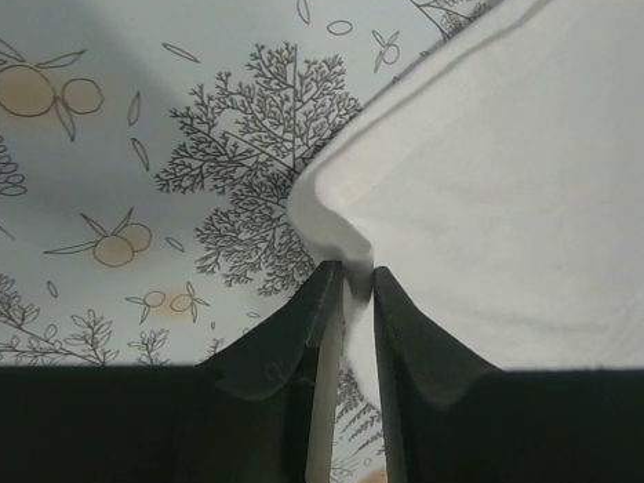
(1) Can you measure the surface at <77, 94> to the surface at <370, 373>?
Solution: 17.2cm
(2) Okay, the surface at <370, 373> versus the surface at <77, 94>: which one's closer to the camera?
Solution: The surface at <77, 94>
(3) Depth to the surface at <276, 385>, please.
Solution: 6.8cm
